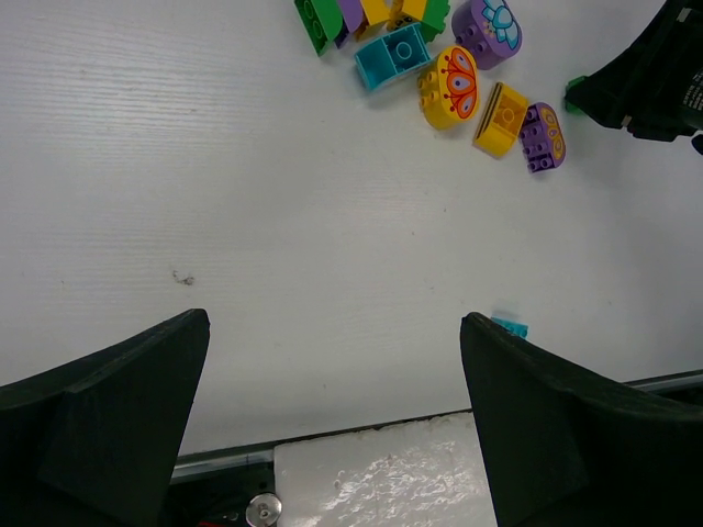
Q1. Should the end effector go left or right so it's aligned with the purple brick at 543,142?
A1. right

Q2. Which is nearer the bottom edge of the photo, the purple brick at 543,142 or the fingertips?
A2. the fingertips

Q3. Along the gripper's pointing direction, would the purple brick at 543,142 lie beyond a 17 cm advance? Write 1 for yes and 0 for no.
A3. 1

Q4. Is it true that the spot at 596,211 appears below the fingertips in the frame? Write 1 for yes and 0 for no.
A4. 0

